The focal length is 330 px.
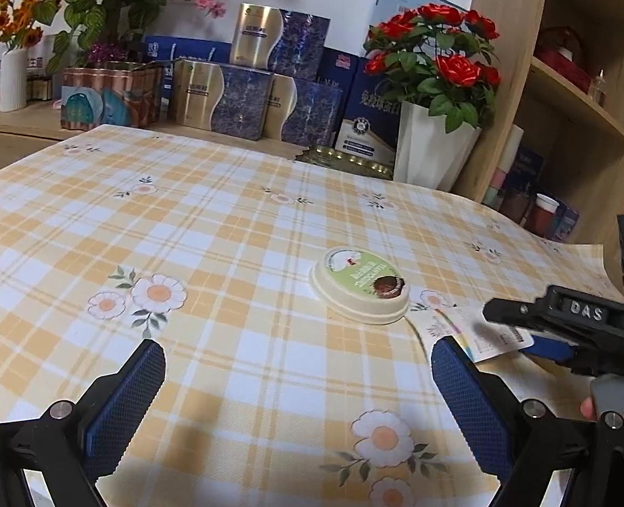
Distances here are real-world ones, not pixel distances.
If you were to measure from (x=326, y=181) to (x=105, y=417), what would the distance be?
0.471 meters

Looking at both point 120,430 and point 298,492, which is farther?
point 298,492

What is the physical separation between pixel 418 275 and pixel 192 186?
0.899 ft

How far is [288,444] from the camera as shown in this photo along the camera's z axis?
14.8cm

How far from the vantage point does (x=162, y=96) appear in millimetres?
696

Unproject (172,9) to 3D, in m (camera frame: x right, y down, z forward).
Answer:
(-0.408, -0.726, 0.725)

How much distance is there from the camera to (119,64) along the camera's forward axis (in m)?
0.642

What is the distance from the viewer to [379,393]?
0.191 m

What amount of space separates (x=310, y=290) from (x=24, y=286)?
0.724ft

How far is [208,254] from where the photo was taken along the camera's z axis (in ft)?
0.873

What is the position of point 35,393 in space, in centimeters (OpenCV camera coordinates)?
(-14.2, 7.4, 11.6)

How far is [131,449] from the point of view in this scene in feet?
0.385

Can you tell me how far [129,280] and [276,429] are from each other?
14.5 cm

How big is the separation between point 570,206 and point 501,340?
0.802 meters

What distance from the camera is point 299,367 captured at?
0.635ft

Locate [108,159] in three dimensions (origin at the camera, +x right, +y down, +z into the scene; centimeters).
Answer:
(-27.3, -12.6, 37.4)

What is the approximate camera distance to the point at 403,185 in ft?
1.974

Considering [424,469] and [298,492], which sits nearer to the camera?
[298,492]

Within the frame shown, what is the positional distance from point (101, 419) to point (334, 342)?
17.2cm

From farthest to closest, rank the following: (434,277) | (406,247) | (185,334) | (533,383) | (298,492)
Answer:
(406,247) > (434,277) > (533,383) > (185,334) > (298,492)

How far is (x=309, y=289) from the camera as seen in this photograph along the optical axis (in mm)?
264

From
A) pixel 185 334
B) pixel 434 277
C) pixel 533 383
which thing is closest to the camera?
pixel 185 334

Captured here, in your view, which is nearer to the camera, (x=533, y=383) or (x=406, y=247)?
(x=533, y=383)
